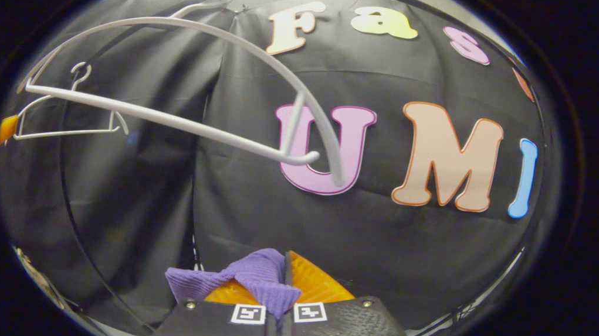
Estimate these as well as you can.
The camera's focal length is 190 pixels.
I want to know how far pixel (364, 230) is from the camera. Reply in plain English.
Close to 47.9 cm.
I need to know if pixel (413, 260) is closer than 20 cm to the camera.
No
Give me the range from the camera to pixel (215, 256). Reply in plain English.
About 63.3 cm from the camera.
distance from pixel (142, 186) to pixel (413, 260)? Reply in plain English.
92.6 cm or so.
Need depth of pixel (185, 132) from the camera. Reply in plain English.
Approximately 60.1 cm.
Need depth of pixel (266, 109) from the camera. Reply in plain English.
Roughly 59.0 cm from the viewpoint.
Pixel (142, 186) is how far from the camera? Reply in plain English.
47.6 cm from the camera.
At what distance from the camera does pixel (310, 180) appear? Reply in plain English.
55.1 cm or so.
